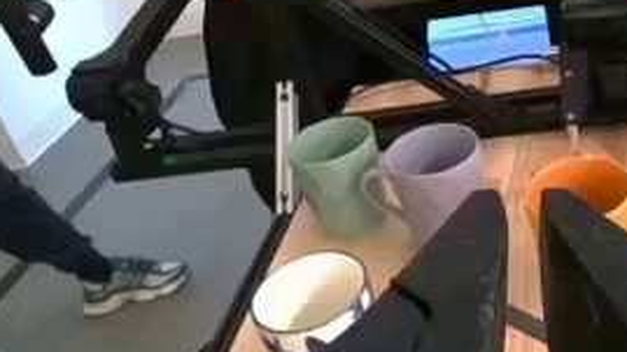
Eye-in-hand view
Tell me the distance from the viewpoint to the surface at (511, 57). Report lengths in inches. 39.3 in
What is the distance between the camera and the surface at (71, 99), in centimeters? 97.0 cm
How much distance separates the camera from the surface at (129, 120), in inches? 39.3 in
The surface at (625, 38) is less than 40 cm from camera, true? no
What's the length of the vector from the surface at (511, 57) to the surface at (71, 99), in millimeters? 560 mm
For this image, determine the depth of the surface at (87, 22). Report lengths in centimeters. 357.7 cm
